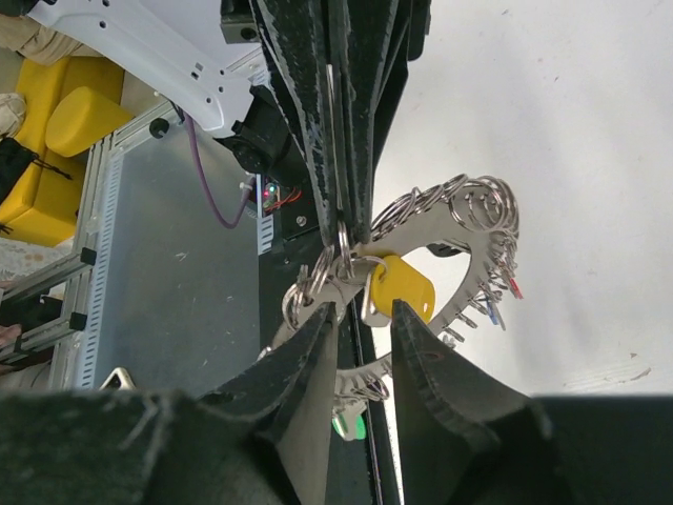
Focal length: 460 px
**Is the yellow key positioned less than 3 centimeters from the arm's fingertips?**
yes

